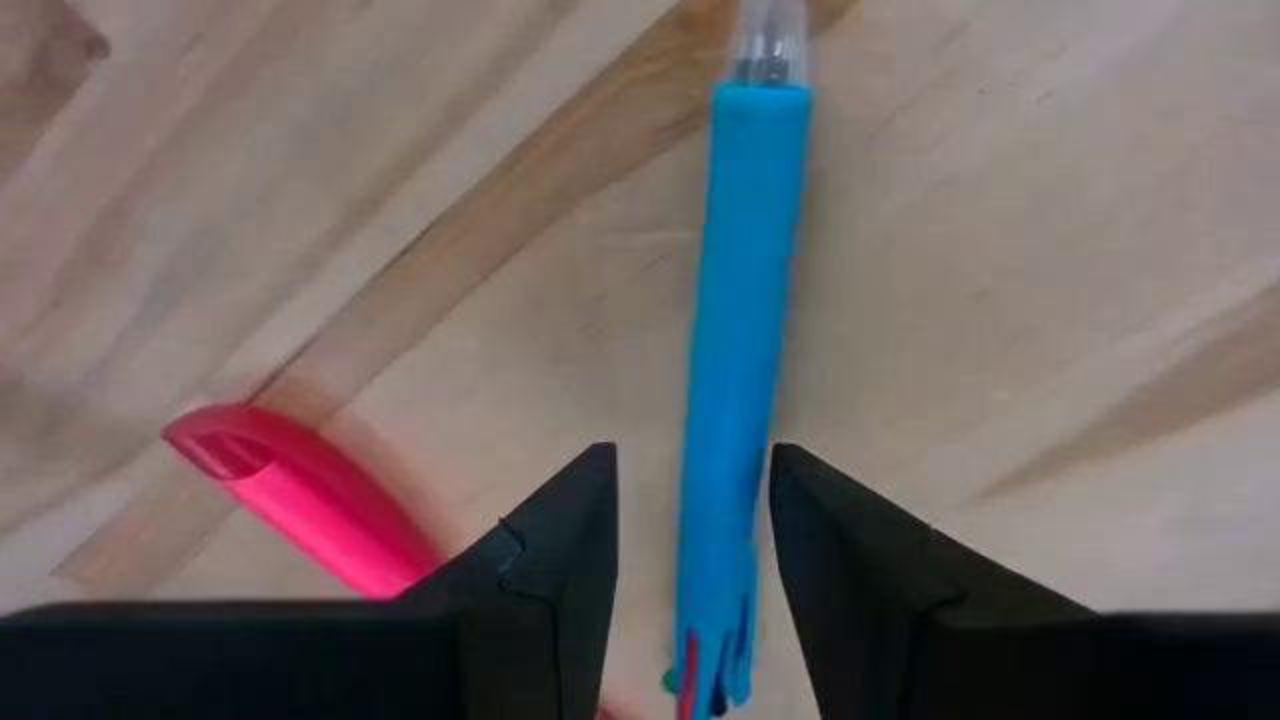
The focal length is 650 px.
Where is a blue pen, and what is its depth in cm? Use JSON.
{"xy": [763, 107], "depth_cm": 8.3}
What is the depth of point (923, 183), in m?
0.097
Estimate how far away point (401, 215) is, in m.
0.095
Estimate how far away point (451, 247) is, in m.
0.098
